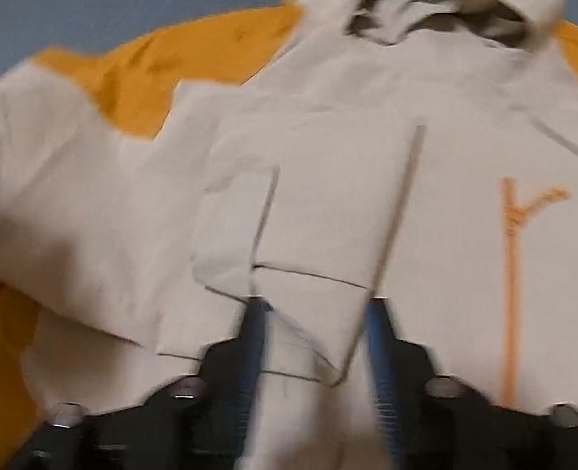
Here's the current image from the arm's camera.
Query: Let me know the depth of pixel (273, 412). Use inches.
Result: 7.3
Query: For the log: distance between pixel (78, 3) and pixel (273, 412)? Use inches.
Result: 24.0
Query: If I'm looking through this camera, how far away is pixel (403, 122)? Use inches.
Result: 9.4
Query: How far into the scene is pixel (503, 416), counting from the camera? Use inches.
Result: 2.8
